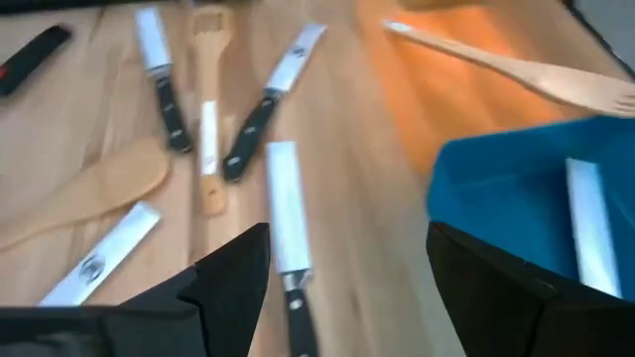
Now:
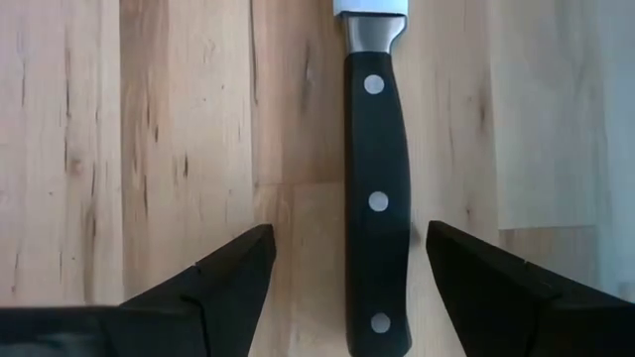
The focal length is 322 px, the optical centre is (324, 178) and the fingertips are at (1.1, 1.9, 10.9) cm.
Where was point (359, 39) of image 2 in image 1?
[289, 284]
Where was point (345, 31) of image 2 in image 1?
[283, 281]
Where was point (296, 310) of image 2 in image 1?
out of view
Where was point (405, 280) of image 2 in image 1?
out of view
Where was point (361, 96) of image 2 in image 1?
[292, 310]
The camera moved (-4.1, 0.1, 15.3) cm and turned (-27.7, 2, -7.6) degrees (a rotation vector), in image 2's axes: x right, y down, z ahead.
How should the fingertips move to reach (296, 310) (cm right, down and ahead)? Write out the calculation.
Same point in image 1: out of view, so can't triangulate
Depth ≈ 10.5 cm
Right of the camera = (x − centre x) × depth / focal length = (296 − 324) × 10.5 / 322 = -0.9 cm
Down from the camera = (y − centre y) × depth / focal length = (310 − 178) × 10.5 / 322 = 4.3 cm
From the fingertips = (right, down, depth) − fingertips = (-0.9, 4.3, 10.5) − (1.1, 1.9, 10.9) = (-2.0, 2.4, -0.4) cm
If I closed now, would that point be between the fingertips? no
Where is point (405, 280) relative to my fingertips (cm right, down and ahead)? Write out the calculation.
Same point in image 1: out of view, so can't triangulate
Depth ≈ 9.2 cm
Right of the camera = (x − centre x) × depth / focal length = (405 − 324) × 9.2 / 322 = 2.3 cm
Down from the camera = (y − centre y) × depth / focal length = (280 − 178) × 9.2 / 322 = 2.9 cm
From the fingertips = (right, down, depth) − fingertips = (2.3, 2.9, 9.2) − (1.1, 1.9, 10.9) = (1.2, 1.0, -1.7) cm
If I closed now, would that point be between the fingertips? yes
